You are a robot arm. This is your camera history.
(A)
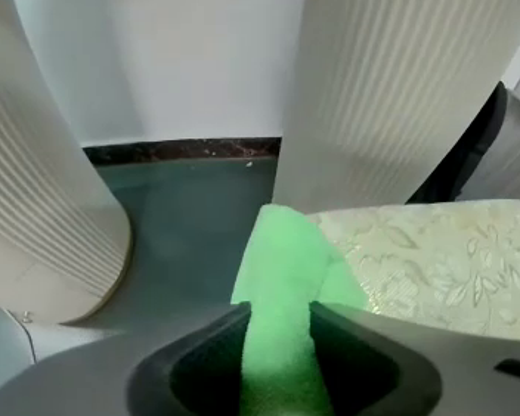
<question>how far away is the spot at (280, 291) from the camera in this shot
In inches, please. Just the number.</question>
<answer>4.0</answer>
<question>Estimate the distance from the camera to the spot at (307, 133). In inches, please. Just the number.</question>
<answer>11.9</answer>
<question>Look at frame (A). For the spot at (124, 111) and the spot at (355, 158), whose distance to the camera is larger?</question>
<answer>spot at (124, 111)</answer>
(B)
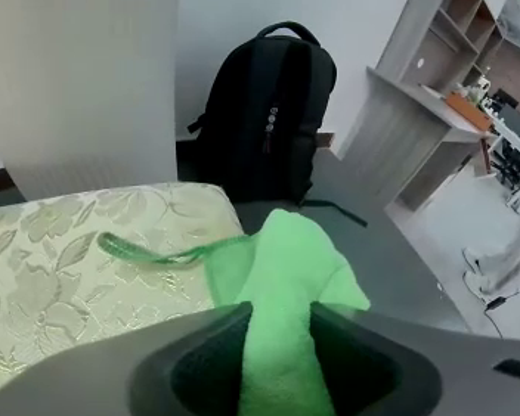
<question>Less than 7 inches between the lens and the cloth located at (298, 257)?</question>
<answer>yep</answer>
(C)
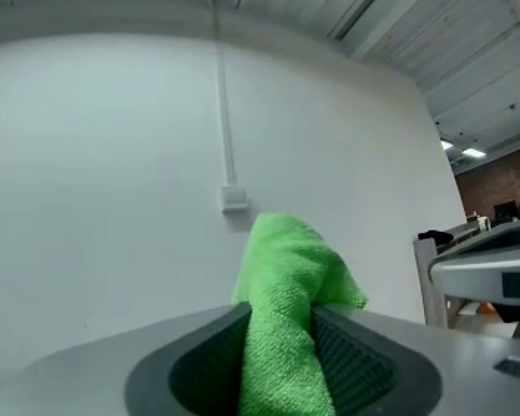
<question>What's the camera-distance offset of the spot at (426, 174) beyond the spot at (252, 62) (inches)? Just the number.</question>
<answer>13.2</answer>
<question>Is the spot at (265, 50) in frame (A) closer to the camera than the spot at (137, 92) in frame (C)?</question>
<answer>yep</answer>
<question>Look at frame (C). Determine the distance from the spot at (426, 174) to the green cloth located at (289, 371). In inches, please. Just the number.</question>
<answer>66.6</answer>
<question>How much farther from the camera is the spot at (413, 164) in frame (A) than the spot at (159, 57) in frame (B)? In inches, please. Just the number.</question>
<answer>3.3</answer>
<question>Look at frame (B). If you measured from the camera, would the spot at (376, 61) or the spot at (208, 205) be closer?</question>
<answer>spot at (208, 205)</answer>
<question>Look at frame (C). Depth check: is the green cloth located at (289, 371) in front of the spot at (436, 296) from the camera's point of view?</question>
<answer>yep</answer>
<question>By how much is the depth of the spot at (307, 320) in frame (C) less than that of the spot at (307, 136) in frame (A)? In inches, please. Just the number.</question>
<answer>7.9</answer>
